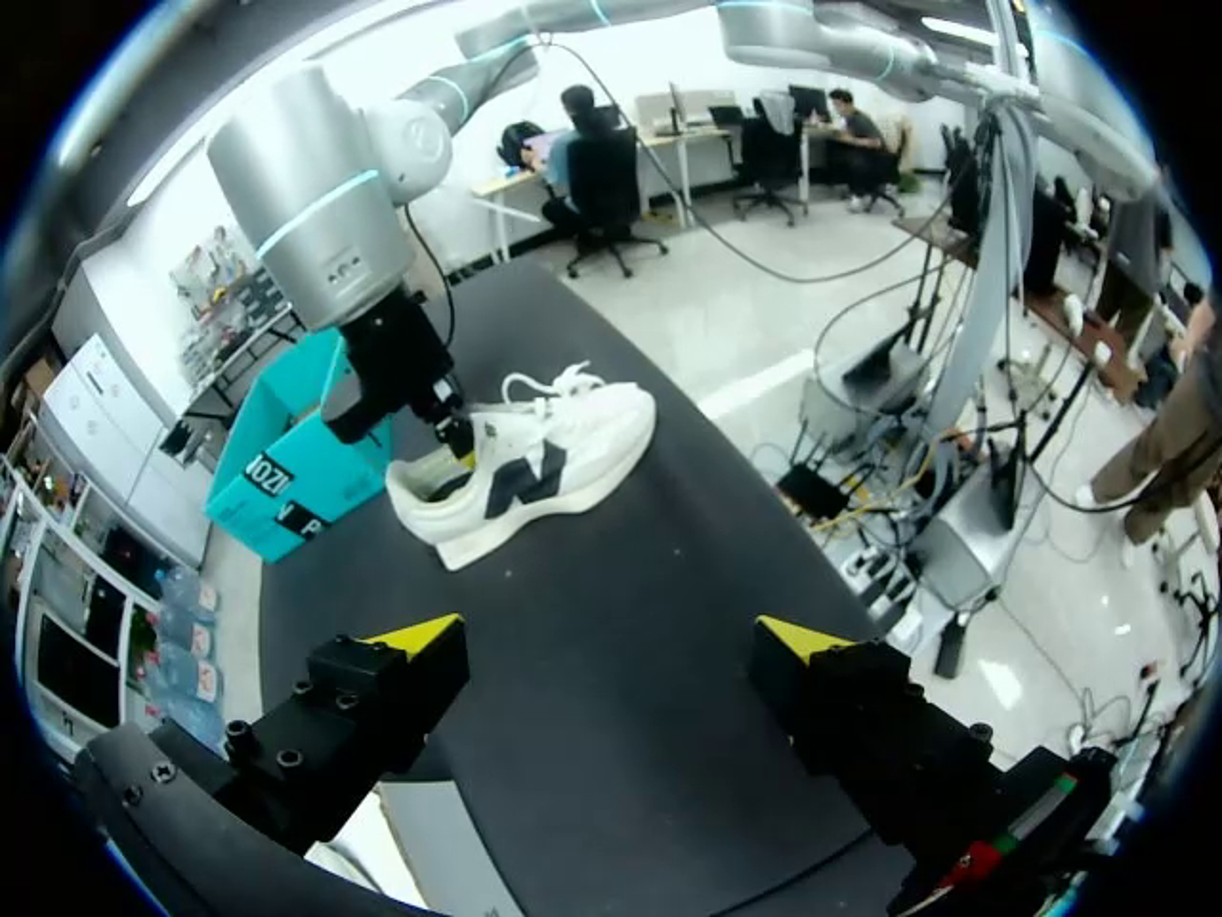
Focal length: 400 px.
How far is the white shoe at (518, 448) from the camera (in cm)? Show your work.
True size ≈ 13.2 cm
Edge pixels: (487, 406), (567, 513)
Size in pixels = √((567 - 487)² + (513 - 406)²) = 134 px
Depth = focal length · true size / size in pixels = 400 · 13.2 / 134 = 39.4 cm
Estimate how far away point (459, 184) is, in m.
2.33
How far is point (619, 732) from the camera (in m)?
0.27
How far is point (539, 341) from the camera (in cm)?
62.7
